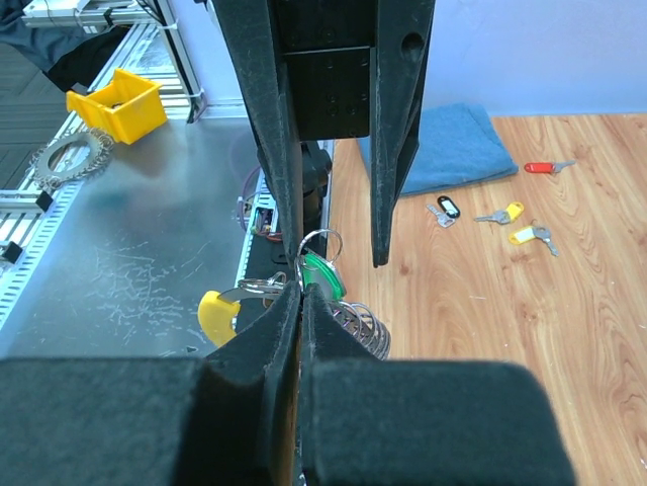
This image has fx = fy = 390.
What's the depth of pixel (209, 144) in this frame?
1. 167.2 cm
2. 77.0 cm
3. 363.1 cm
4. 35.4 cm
2
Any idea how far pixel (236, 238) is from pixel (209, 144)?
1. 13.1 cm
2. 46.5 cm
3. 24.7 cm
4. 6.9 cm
3
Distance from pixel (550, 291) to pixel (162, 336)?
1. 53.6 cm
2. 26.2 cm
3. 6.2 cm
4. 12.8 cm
1
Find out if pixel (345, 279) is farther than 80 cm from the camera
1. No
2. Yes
1
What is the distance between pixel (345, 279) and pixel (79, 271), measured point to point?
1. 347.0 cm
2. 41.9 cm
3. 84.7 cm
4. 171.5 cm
2
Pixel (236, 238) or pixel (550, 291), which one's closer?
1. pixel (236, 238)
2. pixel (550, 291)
2
